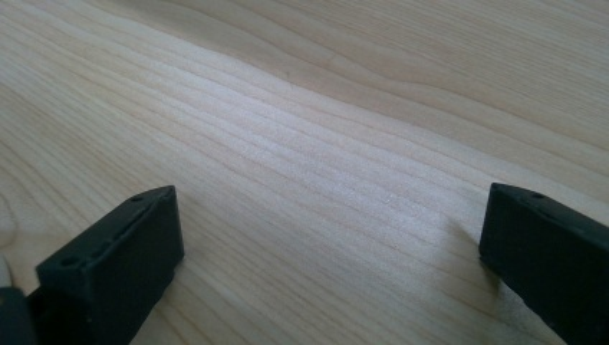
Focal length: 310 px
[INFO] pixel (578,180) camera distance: 4.3 inches
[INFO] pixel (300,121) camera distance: 4.7 inches
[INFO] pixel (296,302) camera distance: 3.6 inches
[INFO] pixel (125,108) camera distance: 4.8 inches
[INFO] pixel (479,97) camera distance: 5.0 inches
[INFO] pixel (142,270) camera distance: 2.6 inches
